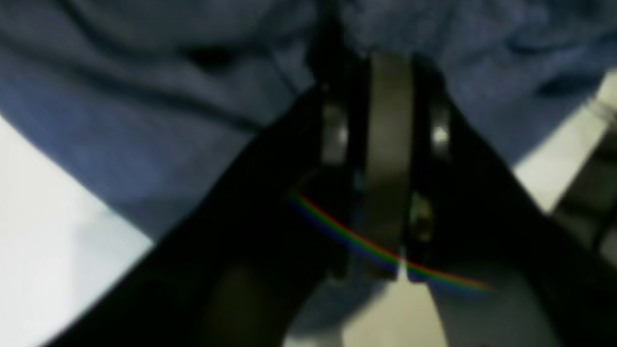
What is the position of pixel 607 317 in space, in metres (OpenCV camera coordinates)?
(0.034, 0.017, 0.058)

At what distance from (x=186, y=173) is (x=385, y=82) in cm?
7.6

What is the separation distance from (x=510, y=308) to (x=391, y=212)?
0.033m

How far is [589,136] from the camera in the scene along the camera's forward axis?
196 millimetres

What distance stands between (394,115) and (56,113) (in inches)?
3.58

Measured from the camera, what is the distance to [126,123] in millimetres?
145

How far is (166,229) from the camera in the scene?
6.19 inches

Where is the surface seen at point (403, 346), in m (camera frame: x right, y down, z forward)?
(0.034, 0.061, 0.192)

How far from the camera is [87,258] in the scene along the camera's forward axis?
156 mm

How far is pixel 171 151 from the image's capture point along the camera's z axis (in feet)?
0.491

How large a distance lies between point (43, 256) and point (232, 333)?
99 mm

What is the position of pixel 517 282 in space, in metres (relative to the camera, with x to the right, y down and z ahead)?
(0.026, 0.014, 0.066)

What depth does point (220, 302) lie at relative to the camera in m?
0.068

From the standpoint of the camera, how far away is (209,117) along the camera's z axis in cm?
14.7

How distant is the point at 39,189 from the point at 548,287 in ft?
0.429

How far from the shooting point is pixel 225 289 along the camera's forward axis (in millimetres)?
70

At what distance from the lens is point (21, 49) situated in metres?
0.132
